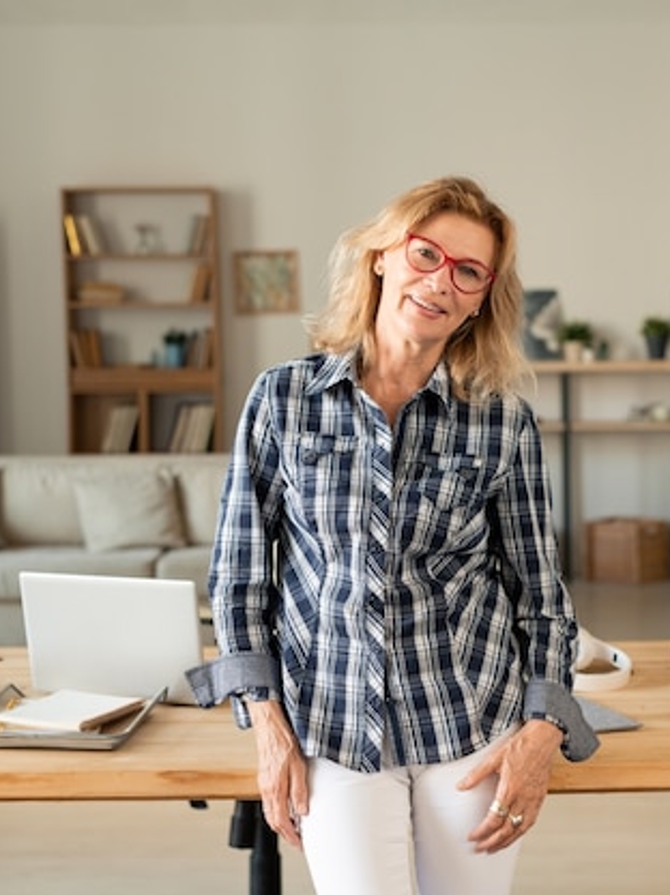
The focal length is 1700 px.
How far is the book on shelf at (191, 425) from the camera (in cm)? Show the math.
Endpoints: (191, 403), (191, 453)
True size ≈ 28.2 cm
Apparent size = 453 − 403 = 50 px
Depth = focal length × true size / apparent size = 1700 × 28.2 / 50 = 958.8 cm
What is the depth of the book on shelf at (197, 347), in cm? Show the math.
Endpoints: (201, 329), (198, 368)
True size ≈ 22.0 cm
Apparent size = √((201 − 198)² + (368 − 329)²) = 39 px
Depth = focal length × true size / apparent size = 1700 × 22.0 / 39 = 959.0 cm
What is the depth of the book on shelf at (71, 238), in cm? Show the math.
Endpoints: (65, 213), (77, 256)
True size ≈ 25.0 cm
Apparent size = √((77 − 65)² + (256 − 213)²) = 45 px
Depth = focal length × true size / apparent size = 1700 × 25.0 / 45 = 944.4 cm
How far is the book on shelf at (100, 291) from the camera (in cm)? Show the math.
Endpoints: (76, 291), (130, 291)
True size ≈ 30.2 cm
Apparent size = 130 − 76 = 54 px
Depth = focal length × true size / apparent size = 1700 × 30.2 / 54 = 950.7 cm
